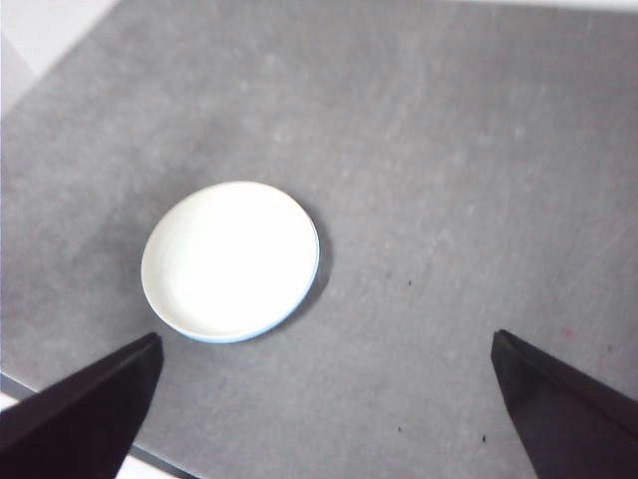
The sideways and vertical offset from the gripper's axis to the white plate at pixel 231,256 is 5 inches to the left and 6 inches down.
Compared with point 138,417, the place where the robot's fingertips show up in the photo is higher.
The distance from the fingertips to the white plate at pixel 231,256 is 17 inches.
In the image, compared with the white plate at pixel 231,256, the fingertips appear lower.
